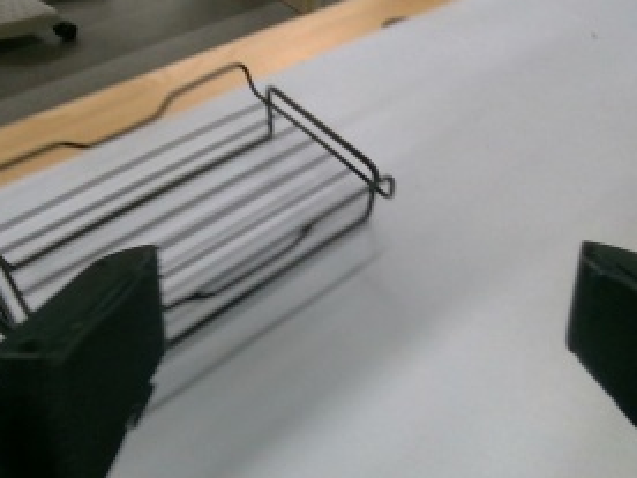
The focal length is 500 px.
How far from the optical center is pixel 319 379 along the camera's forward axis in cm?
25.3

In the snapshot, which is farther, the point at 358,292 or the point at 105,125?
the point at 105,125

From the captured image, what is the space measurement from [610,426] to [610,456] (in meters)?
0.015

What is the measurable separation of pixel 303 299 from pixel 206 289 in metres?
0.056

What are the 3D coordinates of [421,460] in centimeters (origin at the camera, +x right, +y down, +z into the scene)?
(4.7, 10.2, 22.9)

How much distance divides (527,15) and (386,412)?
447 millimetres

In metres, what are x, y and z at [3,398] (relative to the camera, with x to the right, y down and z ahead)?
(-0.040, 0.020, 0.062)

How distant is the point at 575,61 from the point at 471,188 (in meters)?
0.209

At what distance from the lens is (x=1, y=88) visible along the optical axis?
1.402 m

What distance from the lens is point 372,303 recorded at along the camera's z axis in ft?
0.929

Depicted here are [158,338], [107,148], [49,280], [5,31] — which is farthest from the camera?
[5,31]

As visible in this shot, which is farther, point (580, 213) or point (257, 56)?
point (257, 56)

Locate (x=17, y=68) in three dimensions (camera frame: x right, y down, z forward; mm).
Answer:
(-900, -510, 1470)

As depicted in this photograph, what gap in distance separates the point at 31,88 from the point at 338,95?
1.335m

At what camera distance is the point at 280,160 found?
0.358 m

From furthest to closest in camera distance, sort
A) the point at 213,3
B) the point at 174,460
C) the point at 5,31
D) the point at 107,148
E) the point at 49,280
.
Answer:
the point at 213,3
the point at 5,31
the point at 107,148
the point at 49,280
the point at 174,460

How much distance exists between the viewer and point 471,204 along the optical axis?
33.4 cm

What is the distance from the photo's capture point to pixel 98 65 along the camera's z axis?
1484 millimetres

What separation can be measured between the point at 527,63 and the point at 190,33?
1411 millimetres

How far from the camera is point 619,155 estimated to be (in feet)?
1.211

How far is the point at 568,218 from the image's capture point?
1.075 feet

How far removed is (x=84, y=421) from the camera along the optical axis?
0.216 feet

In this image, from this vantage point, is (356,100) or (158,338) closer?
(158,338)
